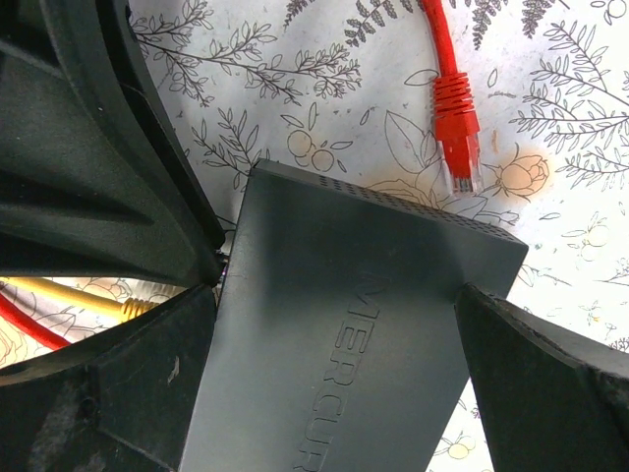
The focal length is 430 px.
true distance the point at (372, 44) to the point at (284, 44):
3.1 centimeters
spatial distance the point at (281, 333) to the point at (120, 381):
7.1 centimeters
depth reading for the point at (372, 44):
14.7 centimeters
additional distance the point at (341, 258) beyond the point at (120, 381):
5.7 centimeters
